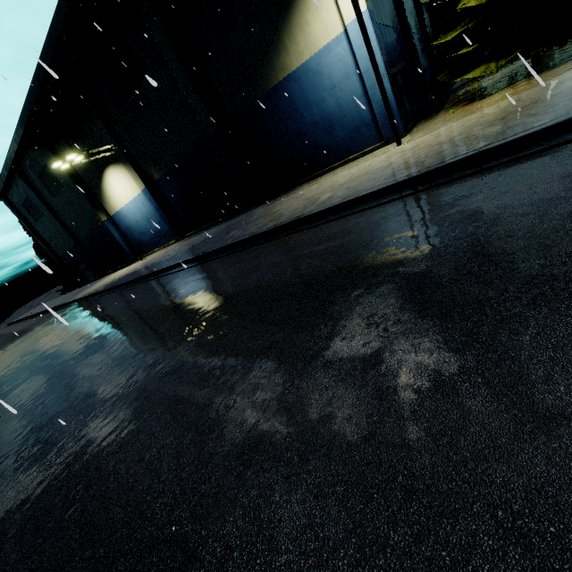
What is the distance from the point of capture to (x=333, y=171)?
15.8 metres

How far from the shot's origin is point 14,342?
19875 mm

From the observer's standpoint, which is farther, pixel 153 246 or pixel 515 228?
pixel 153 246

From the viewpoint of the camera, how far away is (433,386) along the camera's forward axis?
6.95 feet

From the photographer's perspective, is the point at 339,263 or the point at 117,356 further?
the point at 117,356

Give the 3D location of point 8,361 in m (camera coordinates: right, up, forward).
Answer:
(-13.21, -3.59, 13.61)

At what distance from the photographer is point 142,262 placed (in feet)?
76.5

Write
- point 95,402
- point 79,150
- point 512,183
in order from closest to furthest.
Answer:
point 512,183 → point 95,402 → point 79,150

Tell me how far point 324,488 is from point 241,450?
0.87 meters

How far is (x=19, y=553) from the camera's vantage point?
8.77 ft

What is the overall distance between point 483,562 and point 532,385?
41.1 inches

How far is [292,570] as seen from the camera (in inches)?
62.2

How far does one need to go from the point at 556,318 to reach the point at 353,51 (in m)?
15.6

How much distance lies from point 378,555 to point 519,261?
9.13ft

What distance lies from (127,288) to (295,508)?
1653 cm

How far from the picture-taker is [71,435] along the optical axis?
4.17 meters

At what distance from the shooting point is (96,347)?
7.93 m

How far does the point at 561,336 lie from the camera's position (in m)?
1.98

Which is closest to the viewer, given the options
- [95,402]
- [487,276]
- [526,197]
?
[487,276]

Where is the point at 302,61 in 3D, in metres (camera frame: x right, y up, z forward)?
(0.82, 11.19, 14.23)

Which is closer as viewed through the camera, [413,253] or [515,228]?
[515,228]

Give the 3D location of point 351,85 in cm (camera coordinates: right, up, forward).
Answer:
(318, 972, 1385)

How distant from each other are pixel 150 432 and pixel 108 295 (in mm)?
16640
